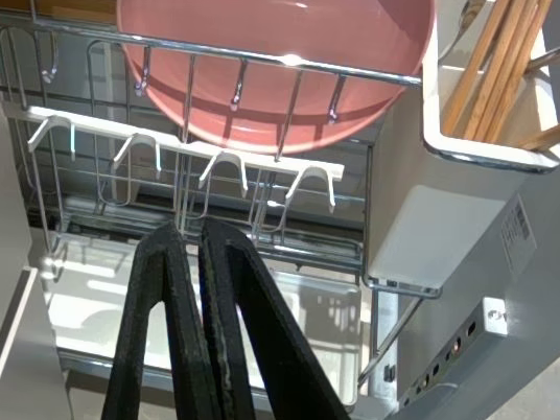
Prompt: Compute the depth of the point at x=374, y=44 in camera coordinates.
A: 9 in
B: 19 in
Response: B

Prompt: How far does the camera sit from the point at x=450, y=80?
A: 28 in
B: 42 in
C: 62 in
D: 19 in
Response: D

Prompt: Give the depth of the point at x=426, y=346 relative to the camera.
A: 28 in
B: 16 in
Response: A

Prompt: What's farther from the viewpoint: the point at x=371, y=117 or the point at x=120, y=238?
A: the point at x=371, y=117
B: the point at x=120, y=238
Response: B

